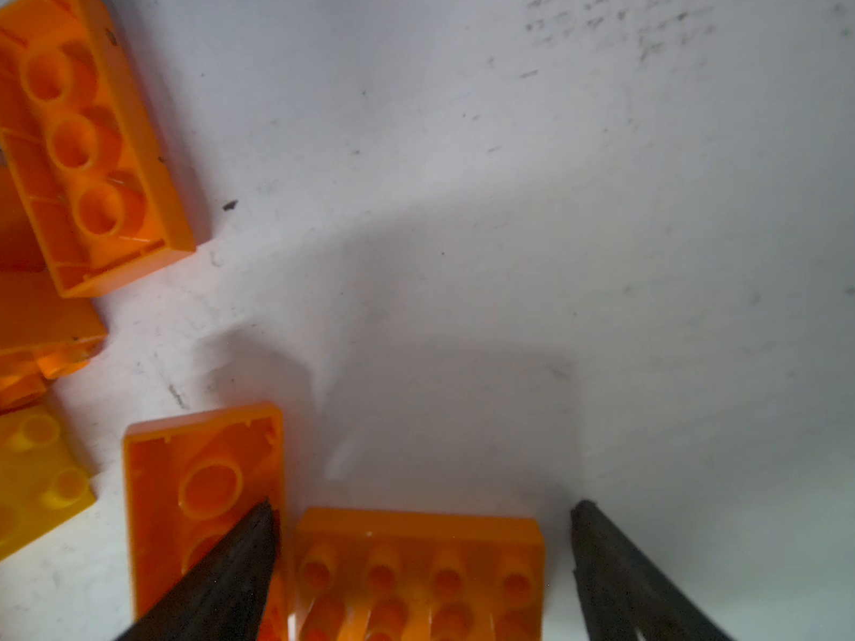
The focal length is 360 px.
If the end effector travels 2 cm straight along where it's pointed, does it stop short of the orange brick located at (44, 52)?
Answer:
Yes.
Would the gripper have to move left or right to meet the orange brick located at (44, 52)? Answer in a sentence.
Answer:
The lateral correction needed for the orange brick located at (44, 52) is to the left.
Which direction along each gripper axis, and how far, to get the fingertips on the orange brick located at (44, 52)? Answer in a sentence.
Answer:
Move the gripper 9.5 cm to the left, 10.2 cm up and 4.3 cm forward.
